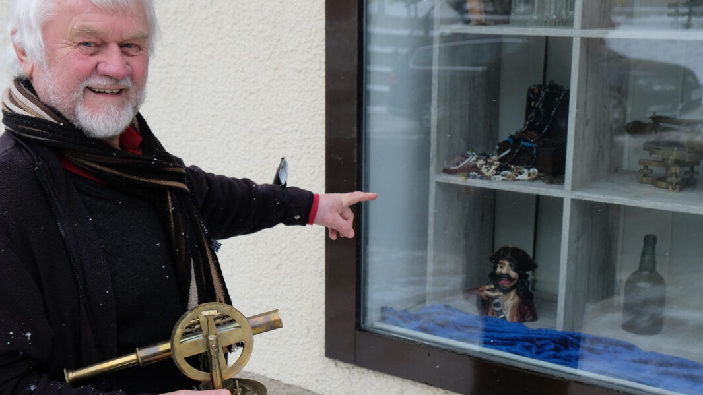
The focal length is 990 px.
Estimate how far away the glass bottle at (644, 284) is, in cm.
232.1
